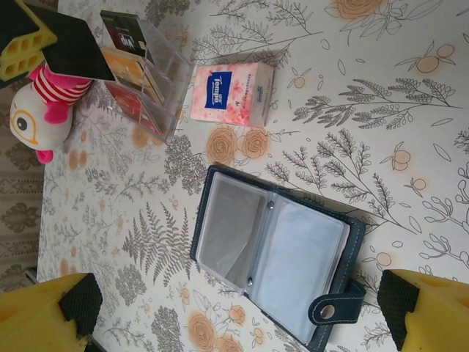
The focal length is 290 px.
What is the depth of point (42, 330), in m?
0.067
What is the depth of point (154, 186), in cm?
35.7
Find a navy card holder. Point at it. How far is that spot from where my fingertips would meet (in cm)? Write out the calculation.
Where the fingertips would meet: at (240, 284), depth ≈ 9.3 cm
Navy card holder: at (282, 249), depth ≈ 22.7 cm
Forward = object depth - fingertip depth = 22.7 - 9.3 = 13.4 cm
Right of the fingertips ≈ 3.5 cm
Down from the fingertips ≈ 2.3 cm
Straight-line distance = √(forward² + right² + down²) = √(13.4² + 3.5² + 2.3²) = 14.0 cm
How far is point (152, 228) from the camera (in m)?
0.358
